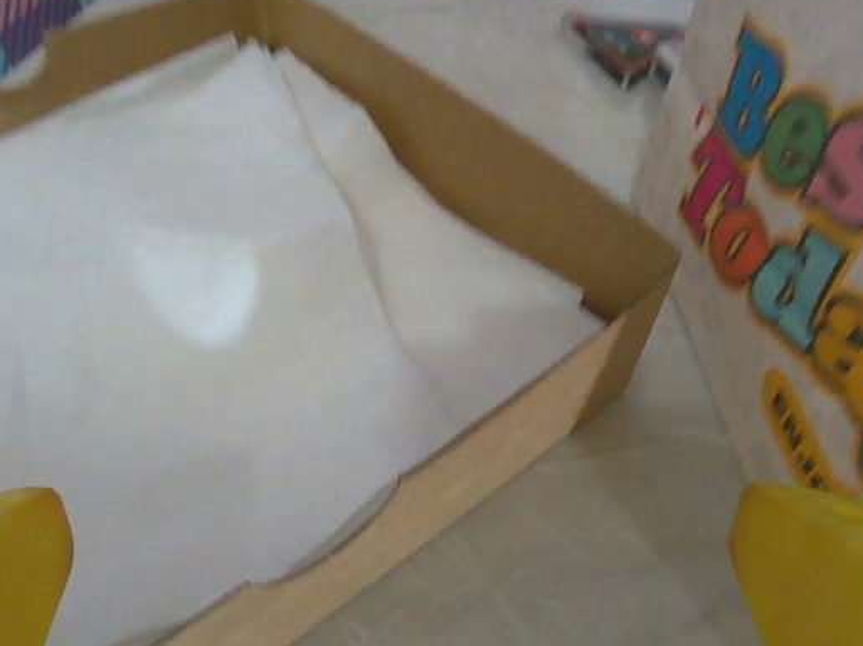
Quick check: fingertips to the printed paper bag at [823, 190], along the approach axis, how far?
6.1 cm from the fingertips.
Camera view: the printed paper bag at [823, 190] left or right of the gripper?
I'm going with right.
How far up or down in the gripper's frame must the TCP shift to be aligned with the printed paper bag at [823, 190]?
Shift 2.8 cm up.
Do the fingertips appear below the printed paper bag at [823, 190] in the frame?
Yes.
